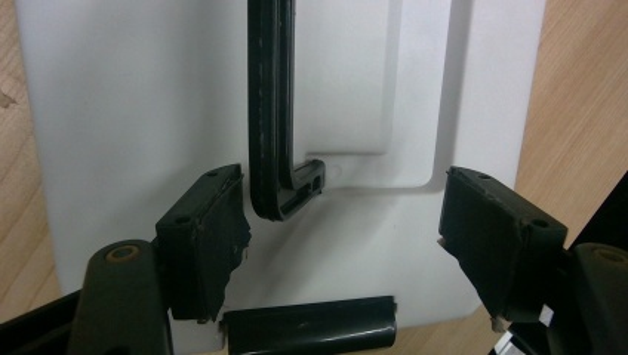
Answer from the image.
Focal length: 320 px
Estimate the camera's range to the spot at pixel [559, 213]. Reply in plain English.
Maybe 0.177 metres.
I wonder if the spot at pixel [508, 122] is further away from the camera than the spot at pixel [476, 271]. True or false?
True.
Tell me which of the spot at pixel [496, 306] and the spot at pixel [135, 59] is more distant from the lens. Reply in plain English.
I'd go with the spot at pixel [135, 59].
Distance of the spot at pixel [451, 246] from the lens? Reply in plain English.
Somewhere near 0.098 metres.
distance camera the spot at pixel [452, 222]
Reply in plain English.
Depth: 0.097 metres.
What's the 3D distance the spot at pixel [496, 306] to the spot at pixel [452, 222]? Reply in plain English.
Straight line: 0.027 metres.
What's the spatial distance between the spot at pixel [451, 246] and the spot at pixel [559, 213]? Reply in plain English.
My estimate is 0.123 metres.
